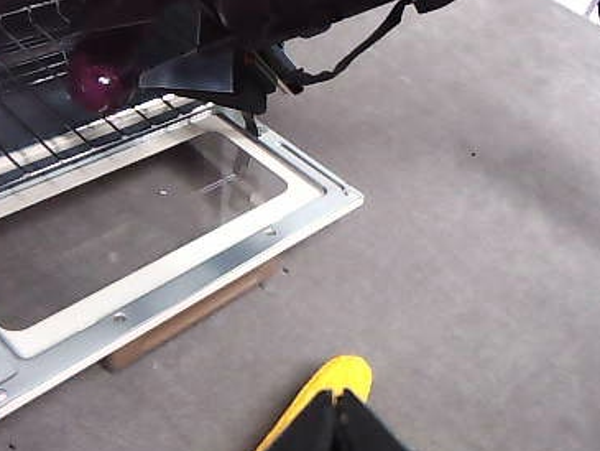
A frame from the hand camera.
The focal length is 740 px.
i need the depth for the yellow corn cob at [349, 372]

17.4 in

Report the depth value at the dark purple eggplant at [101, 81].

19.7 in

What distance is the surface at [201, 265] from the camera at?

18.7 in

In three-dimensional space, how far apart are the dark purple eggplant at [101, 81] and the yellow corn cob at [349, 372]?

9.8 in

Distance of the surface at [406, 74] from the lens?

30.5 in

